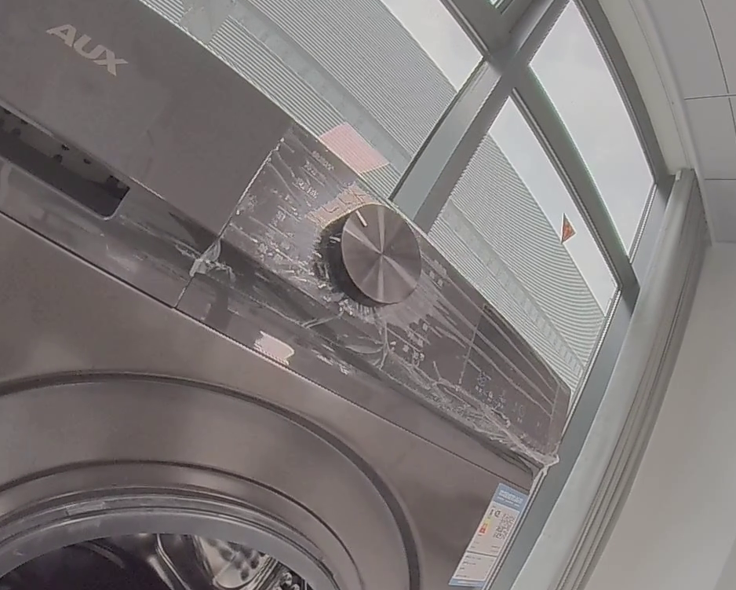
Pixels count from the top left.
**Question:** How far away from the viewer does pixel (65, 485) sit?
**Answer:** 0.17 m.

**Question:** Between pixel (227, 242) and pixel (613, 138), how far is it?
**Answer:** 2.25 m.

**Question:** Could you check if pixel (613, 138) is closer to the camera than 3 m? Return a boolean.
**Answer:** True

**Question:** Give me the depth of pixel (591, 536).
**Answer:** 1.59 m.

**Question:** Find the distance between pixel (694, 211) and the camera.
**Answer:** 2.10 m.

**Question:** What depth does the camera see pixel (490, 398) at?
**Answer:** 0.31 m.

